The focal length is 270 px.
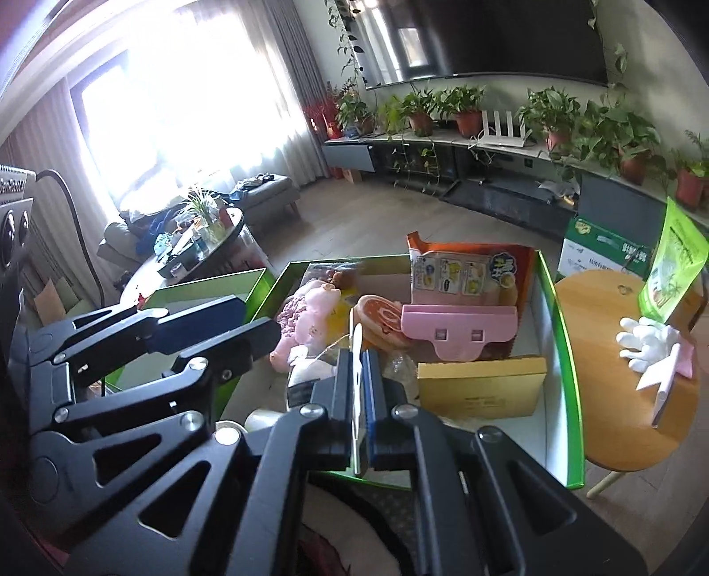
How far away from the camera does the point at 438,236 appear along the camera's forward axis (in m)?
1.30

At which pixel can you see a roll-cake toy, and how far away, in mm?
[381, 319], 227 mm

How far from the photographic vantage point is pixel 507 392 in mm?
164

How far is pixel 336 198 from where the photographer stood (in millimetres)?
2069

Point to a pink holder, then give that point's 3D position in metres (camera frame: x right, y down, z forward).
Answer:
(461, 328), at (0.082, 0.031, 0.200)

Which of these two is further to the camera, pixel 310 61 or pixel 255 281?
pixel 310 61

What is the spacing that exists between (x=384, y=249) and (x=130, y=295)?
4.183 feet

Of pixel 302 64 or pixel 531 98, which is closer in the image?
pixel 531 98

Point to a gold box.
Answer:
(483,390)

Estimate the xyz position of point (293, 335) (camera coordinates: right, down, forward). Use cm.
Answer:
(-5.3, 4.0, 22.4)

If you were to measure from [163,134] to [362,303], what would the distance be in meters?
2.60

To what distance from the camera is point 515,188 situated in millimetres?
1100

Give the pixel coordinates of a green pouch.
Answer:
(669, 275)

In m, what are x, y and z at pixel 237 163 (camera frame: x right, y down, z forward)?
(-1.093, -1.146, 2.143)

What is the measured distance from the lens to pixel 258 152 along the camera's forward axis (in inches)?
85.78

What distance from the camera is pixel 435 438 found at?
0.216 feet

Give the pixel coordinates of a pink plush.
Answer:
(310, 319)

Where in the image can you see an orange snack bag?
[461,275]

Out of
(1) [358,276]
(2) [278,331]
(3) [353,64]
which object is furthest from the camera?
(3) [353,64]

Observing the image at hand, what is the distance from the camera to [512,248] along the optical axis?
0.19 meters

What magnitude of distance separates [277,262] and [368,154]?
98.7cm

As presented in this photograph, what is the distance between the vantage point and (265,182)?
1785mm

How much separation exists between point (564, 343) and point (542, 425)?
0.237ft
